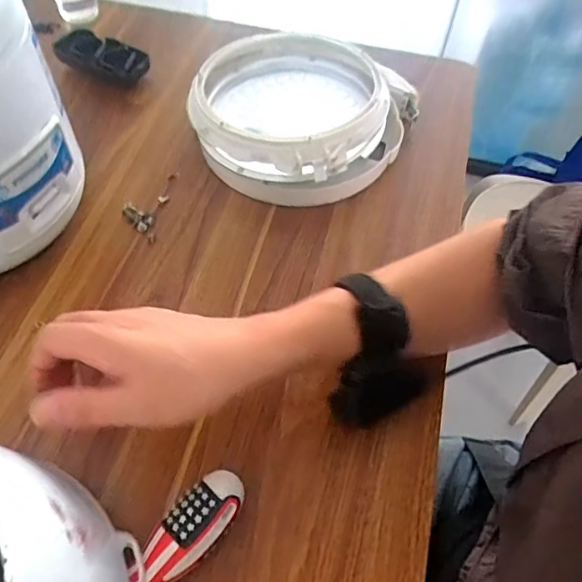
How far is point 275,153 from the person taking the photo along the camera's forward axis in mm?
484

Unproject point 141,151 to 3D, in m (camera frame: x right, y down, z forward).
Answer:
(-0.158, -0.147, 0.553)

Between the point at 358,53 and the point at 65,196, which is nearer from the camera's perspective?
the point at 65,196

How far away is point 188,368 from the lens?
0.993 feet

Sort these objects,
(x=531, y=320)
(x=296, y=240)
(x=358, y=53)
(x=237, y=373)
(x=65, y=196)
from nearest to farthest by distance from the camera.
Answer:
(x=237, y=373) → (x=531, y=320) → (x=65, y=196) → (x=296, y=240) → (x=358, y=53)

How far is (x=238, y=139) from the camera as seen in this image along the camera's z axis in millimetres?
498

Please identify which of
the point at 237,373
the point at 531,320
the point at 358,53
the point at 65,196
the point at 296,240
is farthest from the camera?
the point at 358,53

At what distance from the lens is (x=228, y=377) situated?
0.998 ft

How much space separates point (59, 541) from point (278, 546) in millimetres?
149

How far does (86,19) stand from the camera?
2.297 ft

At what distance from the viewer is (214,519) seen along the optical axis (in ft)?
1.07

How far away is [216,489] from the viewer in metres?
0.34

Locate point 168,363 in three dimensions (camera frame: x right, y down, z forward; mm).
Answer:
(-71, 42, 302)

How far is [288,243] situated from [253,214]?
0.163ft

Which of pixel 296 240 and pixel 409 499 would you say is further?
pixel 296 240

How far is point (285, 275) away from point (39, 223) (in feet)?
0.69

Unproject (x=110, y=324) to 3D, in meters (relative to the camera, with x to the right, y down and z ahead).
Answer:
(-0.109, 0.020, 0.318)

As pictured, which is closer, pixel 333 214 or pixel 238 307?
pixel 238 307

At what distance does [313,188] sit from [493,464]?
0.33 m

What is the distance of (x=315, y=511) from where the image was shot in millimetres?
357

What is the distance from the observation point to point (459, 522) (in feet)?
1.62

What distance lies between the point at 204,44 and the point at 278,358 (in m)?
0.51
